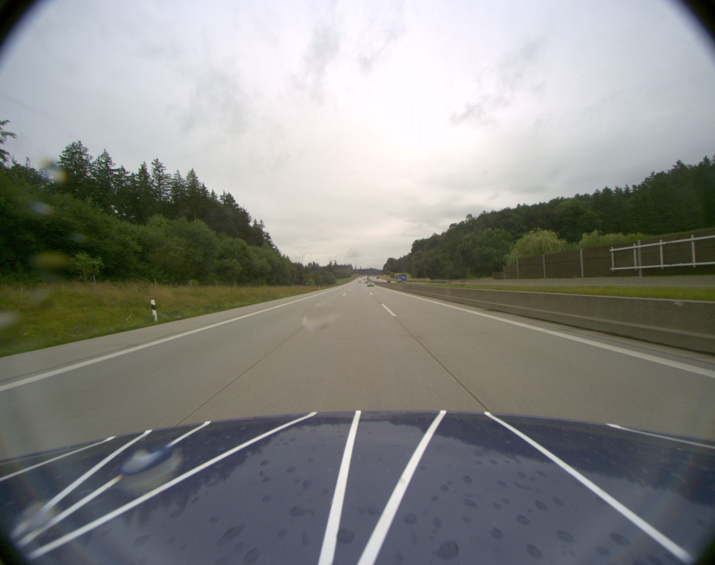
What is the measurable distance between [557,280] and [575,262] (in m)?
2.72

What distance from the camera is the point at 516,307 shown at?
10461 mm

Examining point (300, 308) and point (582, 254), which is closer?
point (300, 308)

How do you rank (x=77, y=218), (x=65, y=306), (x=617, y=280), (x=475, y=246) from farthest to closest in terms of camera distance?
(x=475, y=246), (x=77, y=218), (x=617, y=280), (x=65, y=306)

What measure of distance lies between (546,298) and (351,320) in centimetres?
728

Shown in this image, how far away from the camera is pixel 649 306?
5671mm

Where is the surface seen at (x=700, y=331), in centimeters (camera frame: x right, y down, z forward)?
(653, 88, 480)

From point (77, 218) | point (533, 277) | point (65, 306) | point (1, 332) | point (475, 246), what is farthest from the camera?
point (475, 246)

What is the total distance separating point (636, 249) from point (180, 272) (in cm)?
5385

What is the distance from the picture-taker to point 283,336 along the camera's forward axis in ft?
27.0

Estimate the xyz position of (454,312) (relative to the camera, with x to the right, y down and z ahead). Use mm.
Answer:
(4619, 1340, 12162)

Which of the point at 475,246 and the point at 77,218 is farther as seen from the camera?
the point at 475,246

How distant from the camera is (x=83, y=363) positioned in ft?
19.5

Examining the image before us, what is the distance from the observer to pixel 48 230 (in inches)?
883

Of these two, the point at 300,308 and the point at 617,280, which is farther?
the point at 617,280

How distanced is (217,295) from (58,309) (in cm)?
1243

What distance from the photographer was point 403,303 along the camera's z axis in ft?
58.4

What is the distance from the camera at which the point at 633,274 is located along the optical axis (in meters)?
24.2

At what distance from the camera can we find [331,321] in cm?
1082

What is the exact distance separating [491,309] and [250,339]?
1089 cm

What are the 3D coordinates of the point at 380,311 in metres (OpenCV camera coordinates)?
(1.17, 1.41, 13.76)

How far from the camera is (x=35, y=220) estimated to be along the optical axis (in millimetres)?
20918

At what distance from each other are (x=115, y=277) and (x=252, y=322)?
29857 mm
